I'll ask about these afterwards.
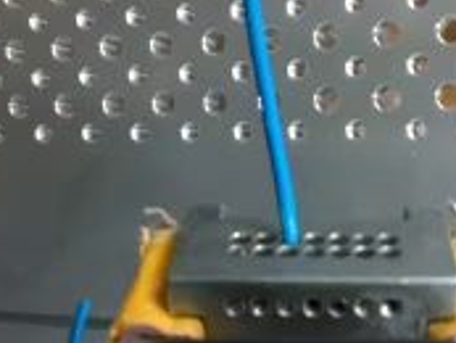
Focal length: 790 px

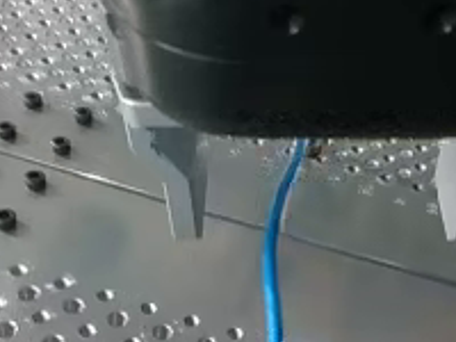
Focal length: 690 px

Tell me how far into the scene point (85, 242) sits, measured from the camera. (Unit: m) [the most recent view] 0.335
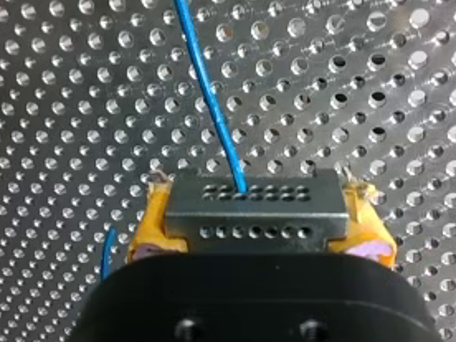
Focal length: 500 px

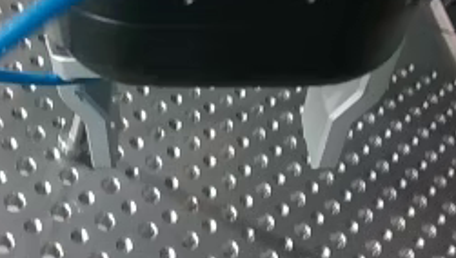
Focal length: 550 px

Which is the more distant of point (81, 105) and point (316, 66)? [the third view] point (81, 105)
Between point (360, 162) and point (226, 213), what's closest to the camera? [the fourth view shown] point (226, 213)
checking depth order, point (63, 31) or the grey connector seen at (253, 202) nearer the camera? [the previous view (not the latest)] grey connector seen at (253, 202)
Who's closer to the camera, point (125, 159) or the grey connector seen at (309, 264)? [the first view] grey connector seen at (309, 264)
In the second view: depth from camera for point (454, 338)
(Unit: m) 0.325
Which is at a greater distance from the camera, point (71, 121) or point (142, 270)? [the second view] point (71, 121)
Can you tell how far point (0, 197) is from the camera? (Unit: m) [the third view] 0.380
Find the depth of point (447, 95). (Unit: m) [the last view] 0.427
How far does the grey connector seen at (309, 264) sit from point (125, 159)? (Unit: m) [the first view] 0.187
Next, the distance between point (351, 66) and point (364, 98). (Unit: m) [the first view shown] 0.012
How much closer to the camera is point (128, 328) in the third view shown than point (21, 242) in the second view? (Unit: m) 0.254
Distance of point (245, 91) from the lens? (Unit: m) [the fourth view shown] 0.339
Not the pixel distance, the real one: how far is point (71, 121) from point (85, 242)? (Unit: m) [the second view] 0.095
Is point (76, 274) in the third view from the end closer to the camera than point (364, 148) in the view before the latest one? No
